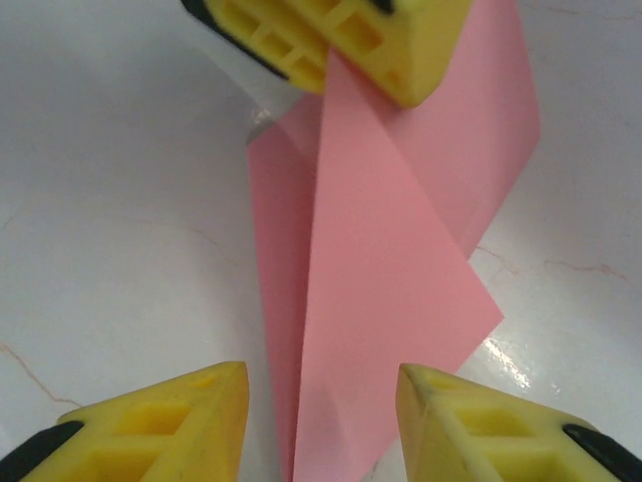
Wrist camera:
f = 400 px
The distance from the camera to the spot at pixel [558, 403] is 6 inches.
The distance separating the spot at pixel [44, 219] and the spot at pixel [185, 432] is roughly 4 inches.
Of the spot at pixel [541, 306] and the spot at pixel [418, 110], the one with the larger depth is the spot at pixel [541, 306].
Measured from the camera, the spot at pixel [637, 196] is 7 inches away.
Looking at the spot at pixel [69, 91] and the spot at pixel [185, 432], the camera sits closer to the spot at pixel [185, 432].
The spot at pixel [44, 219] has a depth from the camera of 5 inches.
